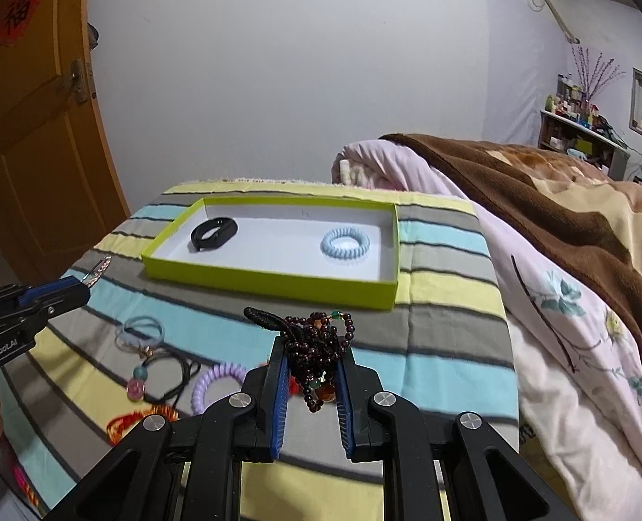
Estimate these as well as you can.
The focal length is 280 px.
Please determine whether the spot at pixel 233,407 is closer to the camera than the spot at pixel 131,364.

Yes.

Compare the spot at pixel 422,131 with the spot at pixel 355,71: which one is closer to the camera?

The spot at pixel 355,71.

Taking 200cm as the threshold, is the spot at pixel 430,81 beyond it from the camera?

No.

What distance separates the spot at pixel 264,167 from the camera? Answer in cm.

Roughly 134cm.

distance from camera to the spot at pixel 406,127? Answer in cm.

Roughly 137cm.

